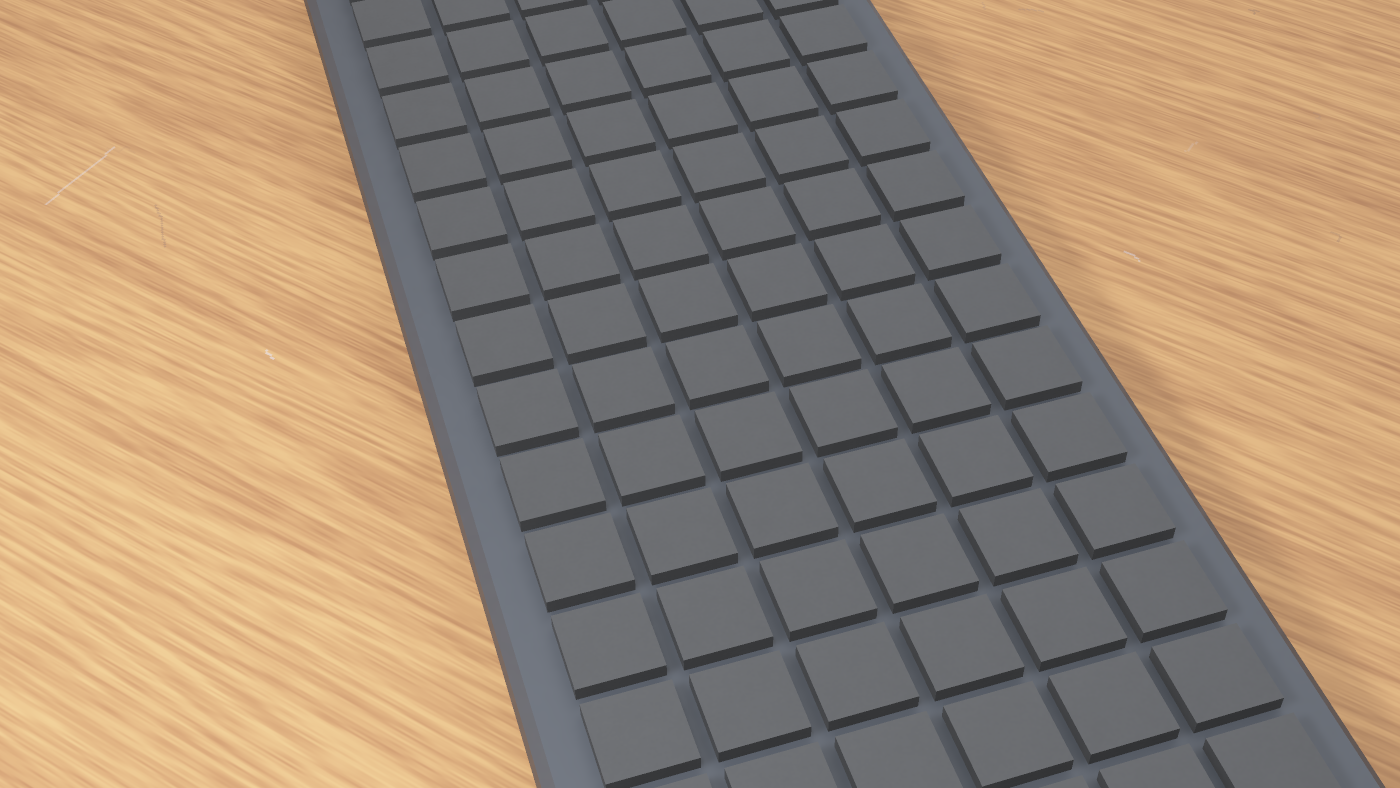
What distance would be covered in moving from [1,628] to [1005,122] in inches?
9.70

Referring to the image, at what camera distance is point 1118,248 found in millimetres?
408

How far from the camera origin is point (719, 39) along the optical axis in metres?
0.433

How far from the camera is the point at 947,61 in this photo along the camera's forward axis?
1.491 ft

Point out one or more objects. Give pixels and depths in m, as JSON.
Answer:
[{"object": "keyboard", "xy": [786, 420], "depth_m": 0.351}]

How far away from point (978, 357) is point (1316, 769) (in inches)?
4.07

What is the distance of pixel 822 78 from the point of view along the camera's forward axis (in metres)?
0.423

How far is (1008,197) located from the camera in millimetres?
420

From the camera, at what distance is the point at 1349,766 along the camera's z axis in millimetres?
302

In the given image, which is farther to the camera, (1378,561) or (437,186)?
(437,186)

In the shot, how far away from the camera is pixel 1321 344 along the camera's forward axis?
1.270 ft

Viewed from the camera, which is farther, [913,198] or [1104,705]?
[913,198]

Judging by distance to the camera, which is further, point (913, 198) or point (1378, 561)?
point (913, 198)

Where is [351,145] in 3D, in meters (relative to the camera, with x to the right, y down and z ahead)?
(-0.078, -0.055, 0.416)

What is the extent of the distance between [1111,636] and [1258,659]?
0.024m

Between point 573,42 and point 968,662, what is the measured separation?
0.190 meters

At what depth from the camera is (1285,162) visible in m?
0.427

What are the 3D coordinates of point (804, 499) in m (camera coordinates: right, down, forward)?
(0.019, 0.019, 0.338)
